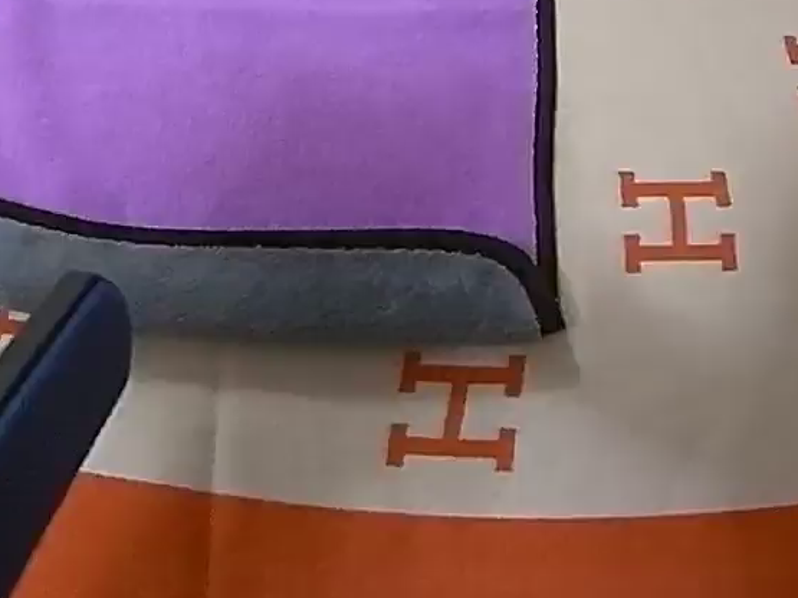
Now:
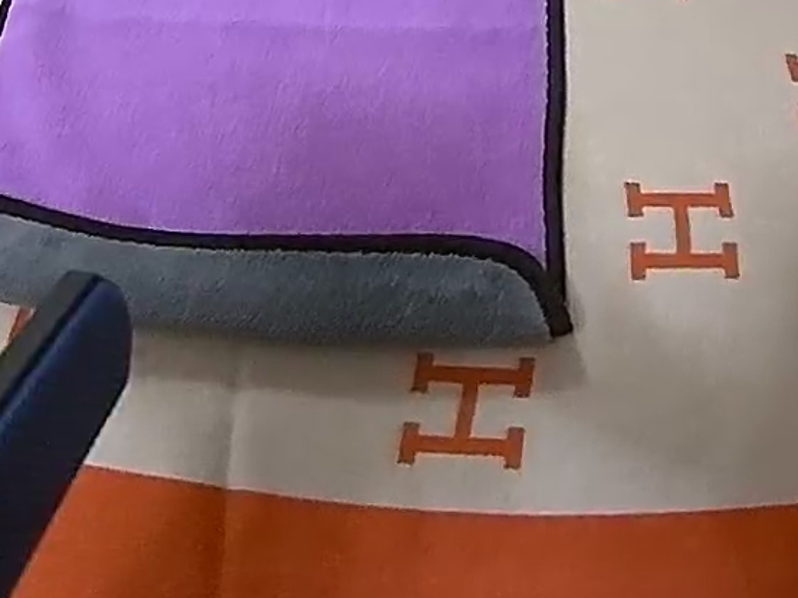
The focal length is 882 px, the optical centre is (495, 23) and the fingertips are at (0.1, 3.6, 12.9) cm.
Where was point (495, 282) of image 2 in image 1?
[483, 278]
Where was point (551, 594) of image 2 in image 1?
out of view
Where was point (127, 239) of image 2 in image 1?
[105, 236]
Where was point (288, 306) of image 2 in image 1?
[268, 304]
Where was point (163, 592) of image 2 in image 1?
out of view
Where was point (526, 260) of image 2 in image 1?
[516, 255]
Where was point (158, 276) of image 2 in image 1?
[138, 274]
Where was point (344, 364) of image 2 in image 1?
[329, 364]
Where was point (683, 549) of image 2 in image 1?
[678, 552]
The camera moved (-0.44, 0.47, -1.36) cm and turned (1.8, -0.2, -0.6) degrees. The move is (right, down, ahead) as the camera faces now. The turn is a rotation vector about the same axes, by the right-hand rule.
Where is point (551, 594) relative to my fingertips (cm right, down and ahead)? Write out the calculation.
Match in image 1: out of view, so can't triangulate
Depth by eye ≈ 26.8 cm
Right of the camera ≈ 2.0 cm
Down from the camera ≈ 20.5 cm
From the fingertips = (right, down, depth) - fingertips = (2.0, 20.5, 26.8) - (0.1, 3.6, 12.9) = (1.9, 16.9, 13.9) cm
Would closing now pinch that exact spot? no
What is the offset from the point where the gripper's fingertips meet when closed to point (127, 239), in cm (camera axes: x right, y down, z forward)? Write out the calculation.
Match in image 1: (105, 236)
Lens distortion: too large to triangulate
Depth by eye ≈ 33.9 cm
Right of the camera ≈ -15.4 cm
Down from the camera ≈ 9.1 cm
From the fingertips = (right, down, depth) - fingertips = (-15.4, 9.1, 33.9) - (0.1, 3.6, 12.9) = (-15.5, 5.5, 21.0) cm
Would closing now pinch that exact spot? no
